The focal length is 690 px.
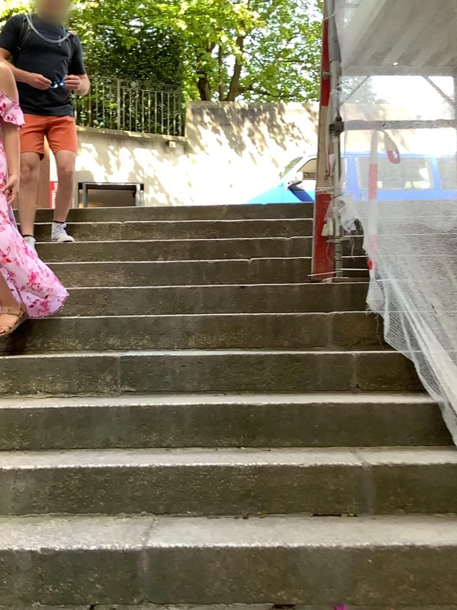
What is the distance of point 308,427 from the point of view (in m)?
2.61

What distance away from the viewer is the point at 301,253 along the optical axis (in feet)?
13.6

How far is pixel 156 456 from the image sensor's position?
2340mm

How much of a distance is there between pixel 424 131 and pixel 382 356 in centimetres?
100

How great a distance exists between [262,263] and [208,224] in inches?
29.7

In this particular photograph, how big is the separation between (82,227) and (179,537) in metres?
3.02

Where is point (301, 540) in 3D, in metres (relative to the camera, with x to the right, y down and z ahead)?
(0.21, 0.66, 1.96)

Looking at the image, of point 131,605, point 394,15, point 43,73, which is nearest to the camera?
point 131,605

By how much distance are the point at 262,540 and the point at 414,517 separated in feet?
1.64

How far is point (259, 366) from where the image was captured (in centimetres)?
301

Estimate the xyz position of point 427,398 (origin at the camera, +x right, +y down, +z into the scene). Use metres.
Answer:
(0.75, 0.35, 2.64)

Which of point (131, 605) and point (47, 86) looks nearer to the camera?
point (131, 605)

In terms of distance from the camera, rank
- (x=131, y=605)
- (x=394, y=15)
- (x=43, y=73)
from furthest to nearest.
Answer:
(x=43, y=73) > (x=394, y=15) > (x=131, y=605)

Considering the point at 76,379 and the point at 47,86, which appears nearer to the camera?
the point at 76,379

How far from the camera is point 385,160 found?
3024mm

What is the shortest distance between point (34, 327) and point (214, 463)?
1455mm

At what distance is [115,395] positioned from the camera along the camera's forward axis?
2.84m

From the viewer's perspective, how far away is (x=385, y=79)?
3008 mm

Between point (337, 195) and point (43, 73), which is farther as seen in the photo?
point (43, 73)

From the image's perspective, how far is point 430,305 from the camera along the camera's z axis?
255 cm

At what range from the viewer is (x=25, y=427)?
2.63 m

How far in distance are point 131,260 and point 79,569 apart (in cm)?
247

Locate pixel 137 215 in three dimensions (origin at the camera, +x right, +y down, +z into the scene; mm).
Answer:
(-650, -642, 4868)
